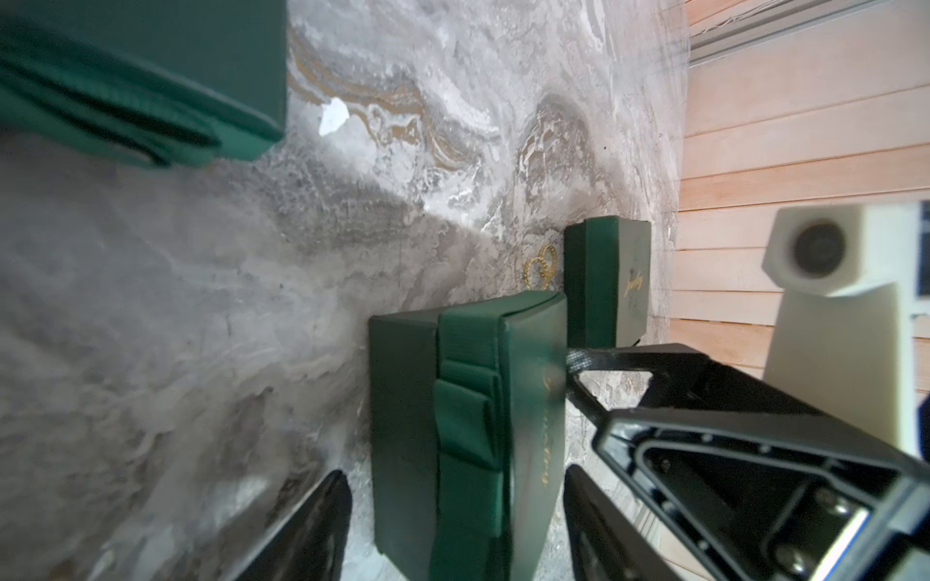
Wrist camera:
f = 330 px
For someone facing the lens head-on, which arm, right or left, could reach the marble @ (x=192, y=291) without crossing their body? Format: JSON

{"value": "right"}

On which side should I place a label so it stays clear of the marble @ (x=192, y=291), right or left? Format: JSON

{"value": "right"}

